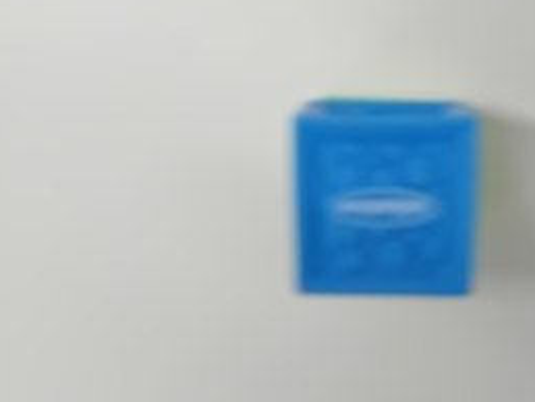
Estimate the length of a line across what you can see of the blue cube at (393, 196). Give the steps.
Actual size ≈ 5.1 cm
Edges: (297, 196), (475, 196)
Apparent size = 475 - 297 = 178 px
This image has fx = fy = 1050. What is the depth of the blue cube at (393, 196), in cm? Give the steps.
Distance from the camera = focal length · actual size / apparent size = 1050 · 5.1 / 178 = 30.1 cm
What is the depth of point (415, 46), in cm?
39.0
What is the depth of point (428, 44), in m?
0.39
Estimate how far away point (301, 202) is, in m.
0.30
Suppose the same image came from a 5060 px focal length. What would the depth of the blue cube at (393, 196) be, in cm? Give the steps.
Distance from the camera = focal length · actual size / apparent size = 5060 · 5.1 / 178 = 145.0 cm
